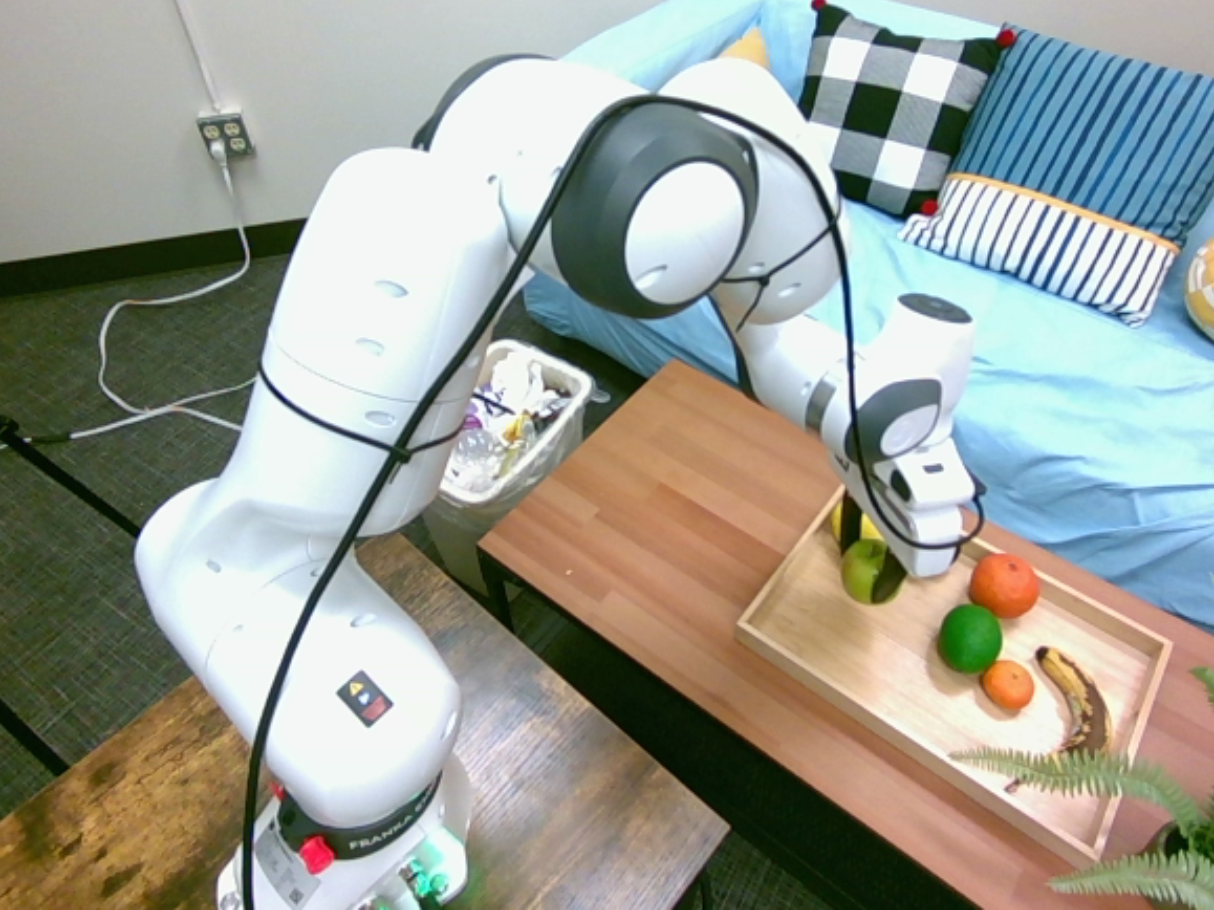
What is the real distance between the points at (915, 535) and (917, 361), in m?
0.175
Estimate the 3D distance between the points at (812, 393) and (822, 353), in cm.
3.8
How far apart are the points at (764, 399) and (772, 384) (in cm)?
2.3
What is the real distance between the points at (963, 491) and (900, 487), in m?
0.055
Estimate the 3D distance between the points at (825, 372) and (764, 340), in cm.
6.1
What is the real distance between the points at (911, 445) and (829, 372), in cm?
9.7
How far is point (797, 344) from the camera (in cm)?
74.9
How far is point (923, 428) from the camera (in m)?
0.719
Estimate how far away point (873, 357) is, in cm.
71.1
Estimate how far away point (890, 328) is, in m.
0.728
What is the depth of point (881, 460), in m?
0.717
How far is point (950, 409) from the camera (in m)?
0.771
